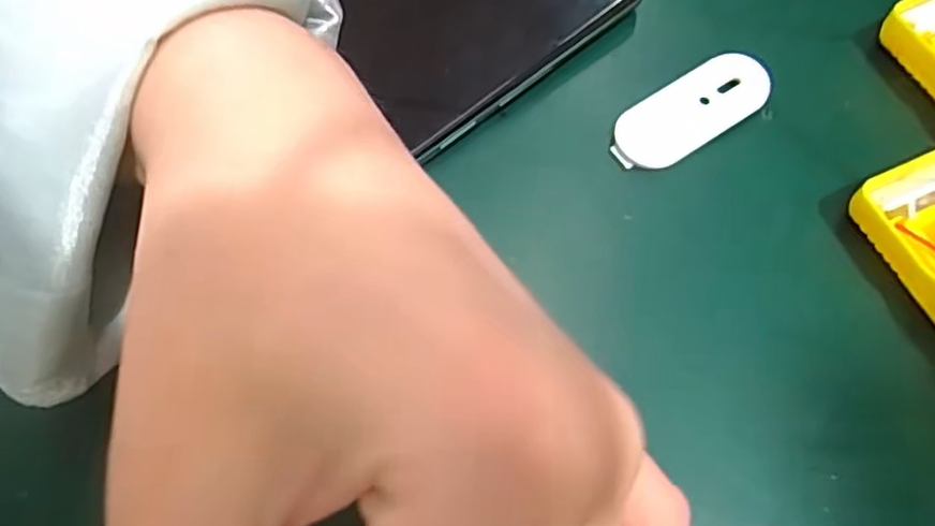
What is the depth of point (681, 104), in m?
0.193
